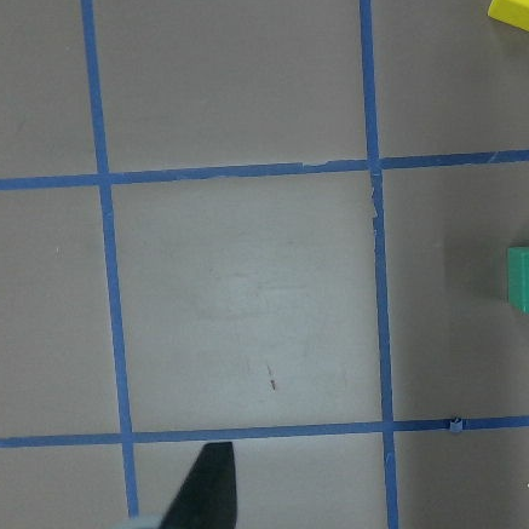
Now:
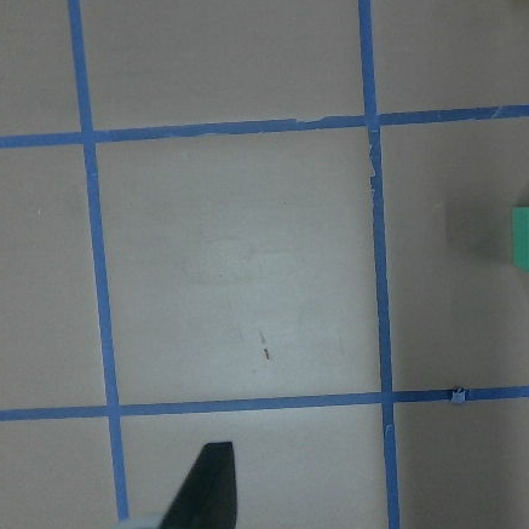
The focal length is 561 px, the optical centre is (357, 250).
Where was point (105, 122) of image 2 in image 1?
[121, 165]
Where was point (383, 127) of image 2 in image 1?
[384, 171]
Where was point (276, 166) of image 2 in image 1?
[283, 207]
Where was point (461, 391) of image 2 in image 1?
[459, 421]
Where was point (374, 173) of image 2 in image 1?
[376, 214]
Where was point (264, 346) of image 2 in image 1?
[271, 378]
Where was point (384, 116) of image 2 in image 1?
[386, 160]
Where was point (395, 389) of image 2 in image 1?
[395, 418]
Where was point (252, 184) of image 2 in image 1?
[260, 224]
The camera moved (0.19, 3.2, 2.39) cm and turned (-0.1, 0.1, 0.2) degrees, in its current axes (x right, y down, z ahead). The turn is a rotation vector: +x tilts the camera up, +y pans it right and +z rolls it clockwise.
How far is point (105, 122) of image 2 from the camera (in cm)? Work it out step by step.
Match in image 1: (121, 165)
Lens distortion: small
Without the rotation = (121, 165) rotated by (0.1, -0.1, -0.2) degrees = (119, 165)
Parallax in y = 165 - 122 = 43 px
Pixels from centre = 165 - 250 = -85 px
Depth = (focal length * move down - pixels from centre * move ahead) / parallax = (561 * 3.2 - (-85) * 2.39) / 43 = (1795.2 - (-203.15)) / 43 = 1998.35 / 43 = 46.5 cm
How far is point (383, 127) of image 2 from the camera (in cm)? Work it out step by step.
Match in image 1: (384, 171)
Lens distortion: small
Without the rotation = (384, 171) rotated by (0.1, -0.1, -0.2) degrees = (383, 170)
Parallax in y = 170 - 127 = 43 px
Pixels from centre = 170 - 250 = -80 px
Depth = (focal length * move down - pixels from centre * move ahead) / parallax = (561 * 3.2 - (-80) * 2.39) / 43 = (1795.2 - (-191.2)) / 43 = 1986.4 / 43 = 46.2 cm
